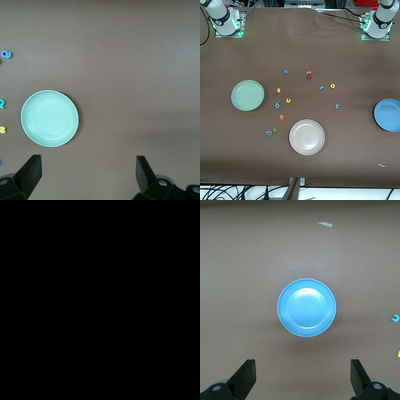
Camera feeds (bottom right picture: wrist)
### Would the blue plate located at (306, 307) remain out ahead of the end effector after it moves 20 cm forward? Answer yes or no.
Yes.

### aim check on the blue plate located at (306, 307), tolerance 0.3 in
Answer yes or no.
No.

